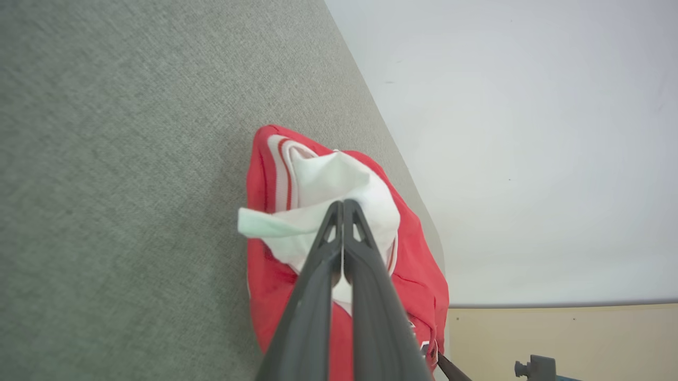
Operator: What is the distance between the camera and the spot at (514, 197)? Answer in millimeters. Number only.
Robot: 739
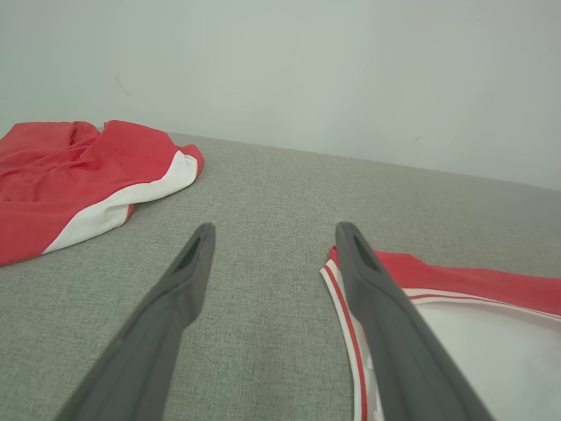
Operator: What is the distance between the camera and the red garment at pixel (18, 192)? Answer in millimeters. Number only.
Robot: 258
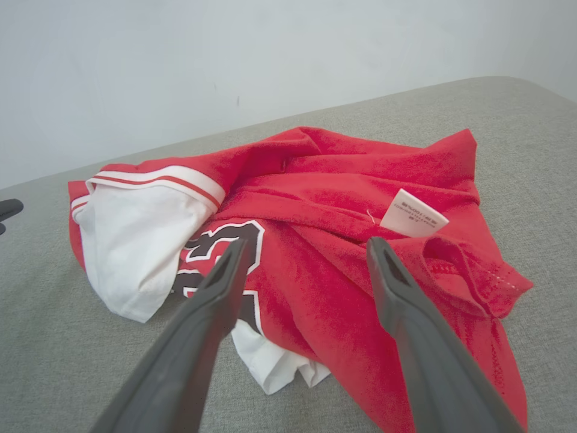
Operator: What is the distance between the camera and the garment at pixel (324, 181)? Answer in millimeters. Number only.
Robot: 203
